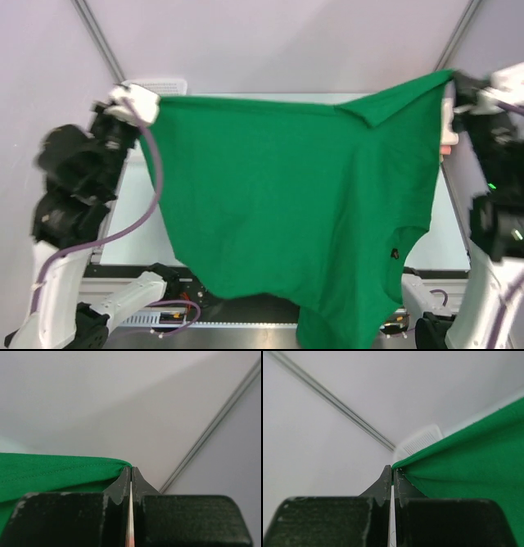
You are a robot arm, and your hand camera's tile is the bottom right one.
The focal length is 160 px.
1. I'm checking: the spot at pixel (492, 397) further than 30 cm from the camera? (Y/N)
Y
